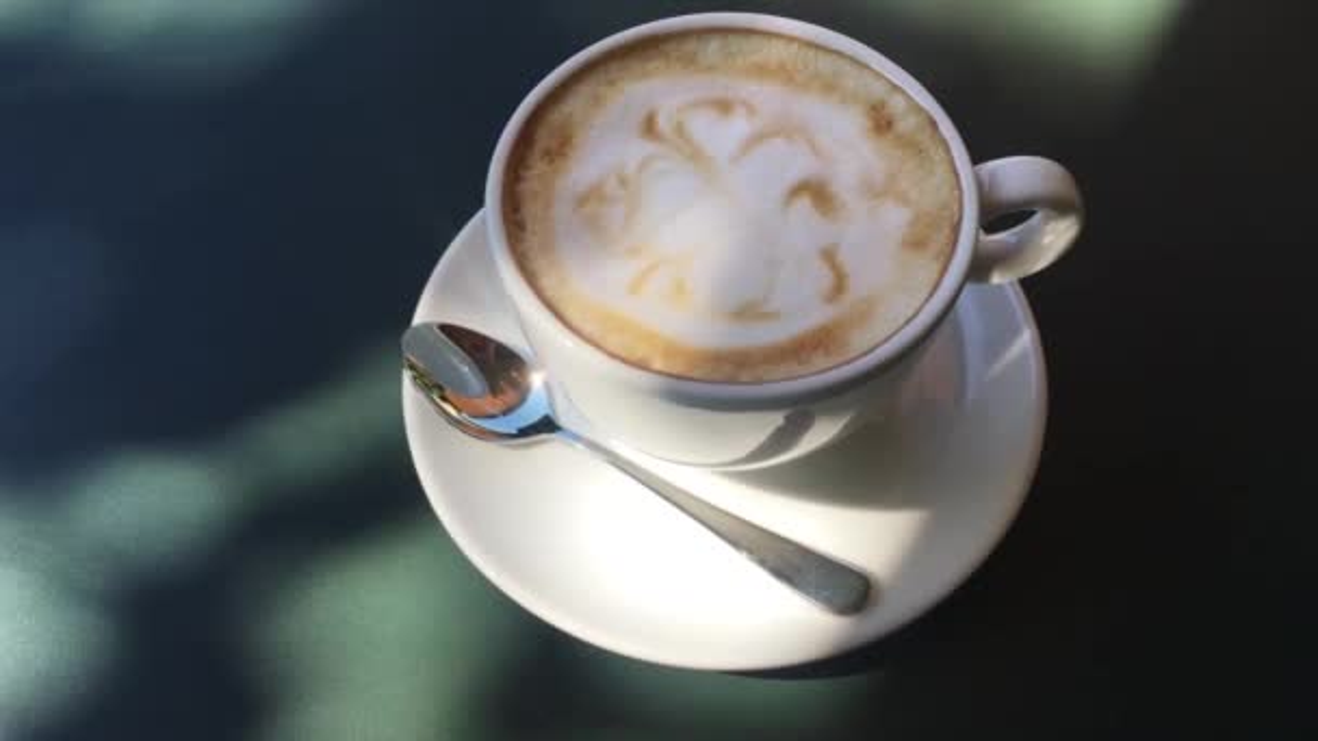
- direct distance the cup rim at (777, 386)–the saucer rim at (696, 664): 0.066 meters
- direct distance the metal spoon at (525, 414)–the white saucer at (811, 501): 0.071 meters
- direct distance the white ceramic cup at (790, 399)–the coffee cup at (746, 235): 0.044 meters
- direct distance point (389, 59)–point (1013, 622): 0.235 meters
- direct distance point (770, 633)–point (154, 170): 0.218 meters
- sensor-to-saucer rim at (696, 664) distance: 0.379 meters
